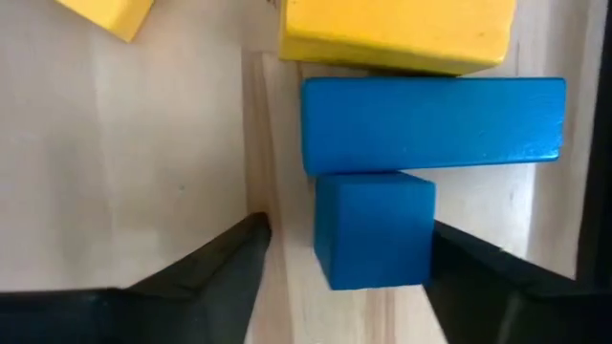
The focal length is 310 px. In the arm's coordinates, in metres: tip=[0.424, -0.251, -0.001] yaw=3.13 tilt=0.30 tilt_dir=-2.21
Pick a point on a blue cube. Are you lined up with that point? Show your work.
Blue cube: pixel (421, 240)
Going straight down, the gripper lands at: (342, 226)
Gap right in the image: about 0.014 m
Gap up in the image: about 0.003 m
Image right, in the arm's axes = (cos(yaw), sin(yaw)) = (cos(3.13), sin(3.13)) = (-1.000, 0.012)
Image up, in the arm's axes = (-sin(yaw), cos(yaw)) = (-0.012, -1.000)
Move = gap right * image right + gap up * image up = 0.014 * (-1.000, 0.012) + 0.003 * (-0.012, -1.000) = (-0.014, -0.003) m
Goal = tip + move = (0.424, -0.251) + (-0.014, -0.003) = (0.410, -0.254) m
Distance to move = sqrt((-0.014)^2 + (-0.003)^2) = 0.014 m
Lined up (within 0.02 m)? 0.014 < 0.02, so yes
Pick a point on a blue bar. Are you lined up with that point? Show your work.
Blue bar: pixel (430, 125)
Going straight down, the gripper lands at: (342, 226)
Gap right in the image: about 0.023 m
Gap up in the image: about 0.034 m
Image right, in the arm's axes = (cos(yaw), sin(yaw)) = (cos(3.13), sin(3.13)) = (-1.000, 0.012)
Image up, in the arm's axes = (-sin(yaw), cos(yaw)) = (-0.012, -1.000)
Move = gap right * image right + gap up * image up = 0.023 * (-1.000, 0.012) + 0.034 * (-0.012, -1.000) = (-0.023, -0.034) m
Goal = tip + move = (0.424, -0.251) + (-0.023, -0.034) = (0.401, -0.285) m
Distance to move = sqrt((-0.023)^2 + (-0.034)^2) = 0.041 m
Lined up (within 0.02 m)? 0.041 >= 0.02, so no
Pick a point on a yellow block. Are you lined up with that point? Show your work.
Yellow block: pixel (397, 33)
Going straight down, the gripper lands at: (342, 226)
Gap right in the image: about 0.004 m
Gap up in the image: about 0.056 m
Image right, in the arm's axes = (cos(yaw), sin(yaw)) = (cos(3.13), sin(3.13)) = (-1.000, 0.012)
Image up, in the arm's axes = (-sin(yaw), cos(yaw)) = (-0.012, -1.000)
Move = gap right * image right + gap up * image up = 0.004 * (-1.000, 0.012) + 0.056 * (-0.012, -1.000) = (-0.005, -0.056) m
Goal = tip + move = (0.424, -0.251) + (-0.005, -0.056) = (0.419, -0.307) m
Distance to move = sqrt((-0.005)^2 + (-0.056)^2) = 0.056 m
Lined up (within 0.02 m)? 0.056 >= 0.02, so no
